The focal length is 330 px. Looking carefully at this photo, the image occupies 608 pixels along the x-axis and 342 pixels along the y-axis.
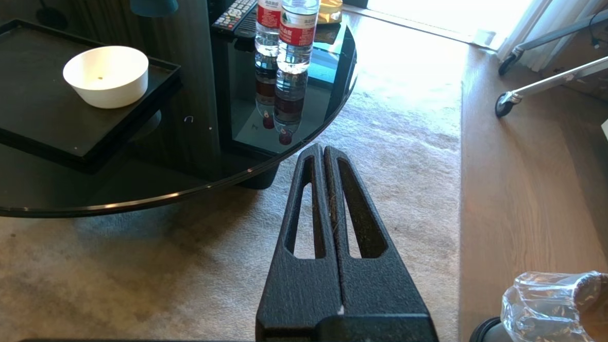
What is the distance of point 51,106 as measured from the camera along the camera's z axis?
48.3 centimetres

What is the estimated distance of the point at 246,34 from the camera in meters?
0.685

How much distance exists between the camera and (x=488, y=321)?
799 millimetres

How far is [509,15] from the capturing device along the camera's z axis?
165.9 cm

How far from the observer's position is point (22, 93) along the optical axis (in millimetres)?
496

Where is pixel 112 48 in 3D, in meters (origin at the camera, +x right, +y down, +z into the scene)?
(-0.319, -0.203, 0.537)

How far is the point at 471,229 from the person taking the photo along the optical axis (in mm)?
990

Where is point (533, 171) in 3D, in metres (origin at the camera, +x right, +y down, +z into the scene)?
(0.821, 0.003, 1.195)

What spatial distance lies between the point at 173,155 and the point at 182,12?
45.4 centimetres

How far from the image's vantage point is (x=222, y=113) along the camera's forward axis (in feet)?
1.745

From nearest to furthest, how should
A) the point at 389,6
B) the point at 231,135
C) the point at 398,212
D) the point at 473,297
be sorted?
1. the point at 231,135
2. the point at 473,297
3. the point at 398,212
4. the point at 389,6

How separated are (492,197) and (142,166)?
1.059 metres

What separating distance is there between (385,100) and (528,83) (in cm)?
79.0

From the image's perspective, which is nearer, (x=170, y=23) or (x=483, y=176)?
(x=170, y=23)

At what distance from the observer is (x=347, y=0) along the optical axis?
1879mm

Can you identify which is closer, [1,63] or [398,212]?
[1,63]

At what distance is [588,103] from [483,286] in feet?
3.987

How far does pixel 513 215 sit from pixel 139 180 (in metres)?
1.083

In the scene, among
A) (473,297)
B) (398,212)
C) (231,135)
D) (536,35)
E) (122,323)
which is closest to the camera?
(231,135)

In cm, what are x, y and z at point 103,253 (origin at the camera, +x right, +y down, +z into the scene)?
(-48.9, 20.2, 79.5)

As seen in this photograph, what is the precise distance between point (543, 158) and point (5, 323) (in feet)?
5.461

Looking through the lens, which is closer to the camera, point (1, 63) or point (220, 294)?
point (1, 63)

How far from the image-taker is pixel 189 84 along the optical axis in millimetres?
572
